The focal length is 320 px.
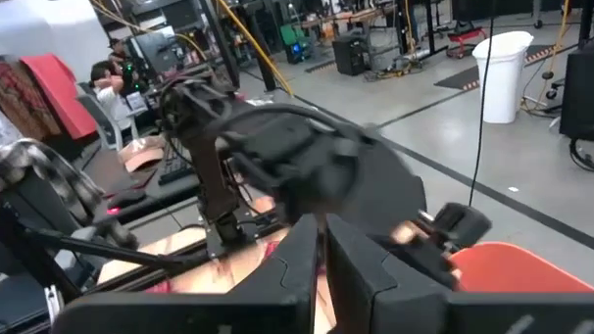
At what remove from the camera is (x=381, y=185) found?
0.712 ft

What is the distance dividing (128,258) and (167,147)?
73.5cm

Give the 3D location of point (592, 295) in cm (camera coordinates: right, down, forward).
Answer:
(3.3, 1.4, 3.6)

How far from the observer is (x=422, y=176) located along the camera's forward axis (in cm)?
229.5

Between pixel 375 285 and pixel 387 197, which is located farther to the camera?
pixel 387 197

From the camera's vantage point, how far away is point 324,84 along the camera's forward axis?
522.5 centimetres

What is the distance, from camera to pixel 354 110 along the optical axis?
384.1cm

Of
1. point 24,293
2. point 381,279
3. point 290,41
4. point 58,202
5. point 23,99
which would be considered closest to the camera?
point 381,279

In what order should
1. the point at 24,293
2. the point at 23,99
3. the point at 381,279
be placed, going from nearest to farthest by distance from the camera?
the point at 381,279 → the point at 24,293 → the point at 23,99

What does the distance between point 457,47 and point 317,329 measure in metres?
5.15

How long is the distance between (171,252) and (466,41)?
521.1cm

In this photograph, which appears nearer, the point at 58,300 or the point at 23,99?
the point at 58,300

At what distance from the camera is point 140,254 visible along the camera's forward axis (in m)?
0.69

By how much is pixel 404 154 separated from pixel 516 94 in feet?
3.20

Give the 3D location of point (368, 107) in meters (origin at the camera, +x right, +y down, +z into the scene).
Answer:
(0.847, -0.713, 3.812)

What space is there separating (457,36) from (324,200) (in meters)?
5.46

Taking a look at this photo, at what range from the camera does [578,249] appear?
1463 mm

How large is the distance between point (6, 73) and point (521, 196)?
5714mm

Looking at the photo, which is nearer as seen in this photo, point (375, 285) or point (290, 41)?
point (375, 285)

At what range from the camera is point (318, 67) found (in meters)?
6.42

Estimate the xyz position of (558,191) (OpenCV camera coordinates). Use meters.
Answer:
(1.482, 0.139, 1.805)

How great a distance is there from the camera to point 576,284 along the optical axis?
1.138 ft

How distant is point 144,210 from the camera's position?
38.91 inches
